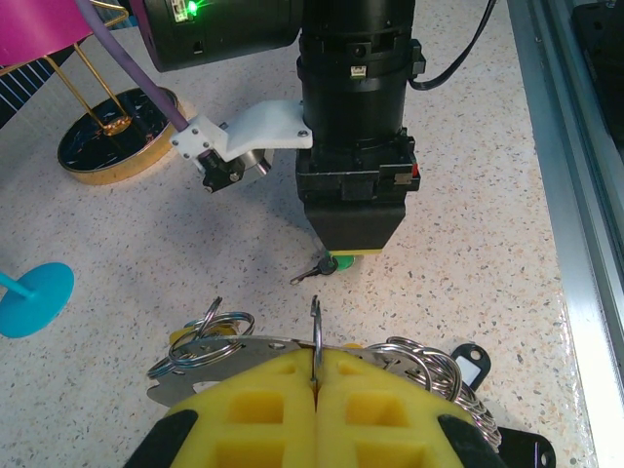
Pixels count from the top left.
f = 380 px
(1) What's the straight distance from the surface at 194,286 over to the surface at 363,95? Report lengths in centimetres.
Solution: 21.0 cm
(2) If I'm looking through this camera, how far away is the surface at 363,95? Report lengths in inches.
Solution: 7.0 in
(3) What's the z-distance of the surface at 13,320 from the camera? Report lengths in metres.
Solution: 0.331 m
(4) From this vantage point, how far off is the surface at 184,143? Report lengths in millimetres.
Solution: 204 mm
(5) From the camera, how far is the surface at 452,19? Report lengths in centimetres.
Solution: 45.0 cm
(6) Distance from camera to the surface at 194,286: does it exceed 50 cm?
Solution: nope
